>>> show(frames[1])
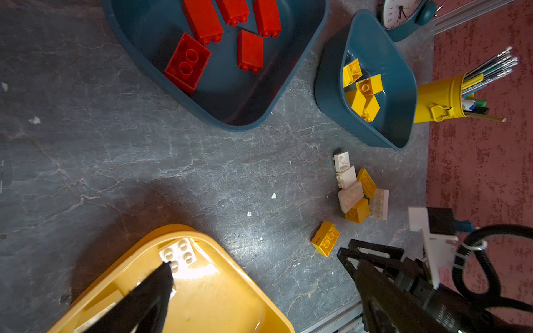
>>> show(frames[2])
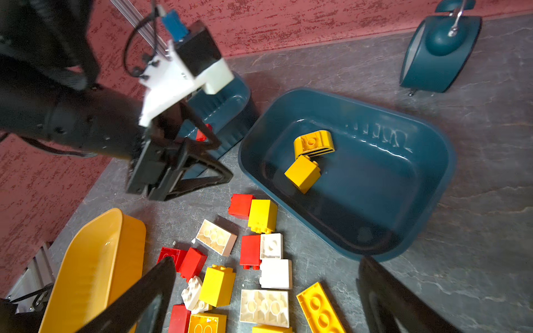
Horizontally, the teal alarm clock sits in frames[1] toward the right.
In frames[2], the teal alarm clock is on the right.
